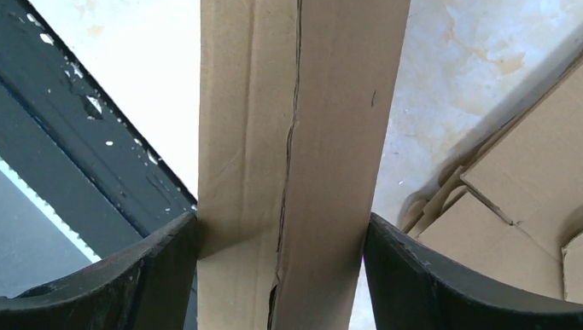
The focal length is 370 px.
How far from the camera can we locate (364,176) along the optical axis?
0.439 feet

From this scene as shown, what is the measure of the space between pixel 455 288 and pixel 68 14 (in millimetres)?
335

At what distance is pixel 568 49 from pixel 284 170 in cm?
27.3

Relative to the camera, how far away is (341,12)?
11.0cm

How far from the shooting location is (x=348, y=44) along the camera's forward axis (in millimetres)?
115

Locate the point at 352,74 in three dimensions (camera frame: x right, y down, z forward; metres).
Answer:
(0.020, -0.029, 0.119)

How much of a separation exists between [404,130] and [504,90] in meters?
0.081

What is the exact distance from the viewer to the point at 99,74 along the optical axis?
306 mm

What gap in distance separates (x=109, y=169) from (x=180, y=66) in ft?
0.384

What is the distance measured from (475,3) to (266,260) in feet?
0.813

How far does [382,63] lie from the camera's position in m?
0.124

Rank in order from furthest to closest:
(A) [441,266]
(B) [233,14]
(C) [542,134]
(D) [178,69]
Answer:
(D) [178,69]
(C) [542,134]
(B) [233,14]
(A) [441,266]

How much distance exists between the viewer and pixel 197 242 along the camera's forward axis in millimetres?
142

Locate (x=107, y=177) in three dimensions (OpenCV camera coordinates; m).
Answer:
(-0.167, 0.012, 0.334)

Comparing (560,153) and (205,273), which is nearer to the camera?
(205,273)

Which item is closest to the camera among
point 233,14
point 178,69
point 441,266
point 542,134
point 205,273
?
point 441,266

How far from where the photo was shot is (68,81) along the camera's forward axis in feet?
1.011

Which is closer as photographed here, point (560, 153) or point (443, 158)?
point (560, 153)

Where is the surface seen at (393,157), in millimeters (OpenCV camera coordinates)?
(86, -6, 312)

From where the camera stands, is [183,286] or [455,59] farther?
[455,59]

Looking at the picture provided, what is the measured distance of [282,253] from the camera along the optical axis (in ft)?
0.420

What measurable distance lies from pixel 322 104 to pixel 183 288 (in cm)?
7.7

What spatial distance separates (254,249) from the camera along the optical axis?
13.5 centimetres
